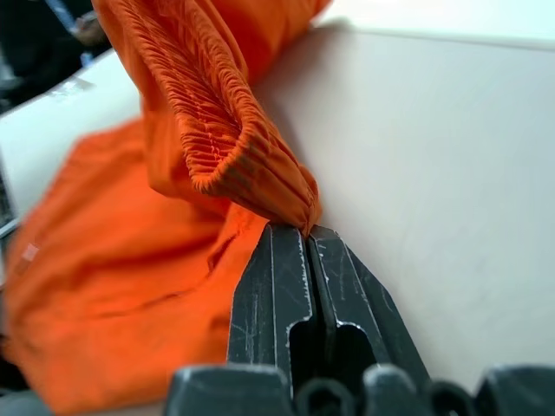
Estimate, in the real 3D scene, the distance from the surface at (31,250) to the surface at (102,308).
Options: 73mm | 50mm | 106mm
106mm

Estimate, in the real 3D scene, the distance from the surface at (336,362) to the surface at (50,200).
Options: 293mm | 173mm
293mm

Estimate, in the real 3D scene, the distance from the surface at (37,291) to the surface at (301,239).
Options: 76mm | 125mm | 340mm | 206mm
206mm

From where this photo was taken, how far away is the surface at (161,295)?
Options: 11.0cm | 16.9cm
16.9cm

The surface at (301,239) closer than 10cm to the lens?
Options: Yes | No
Yes

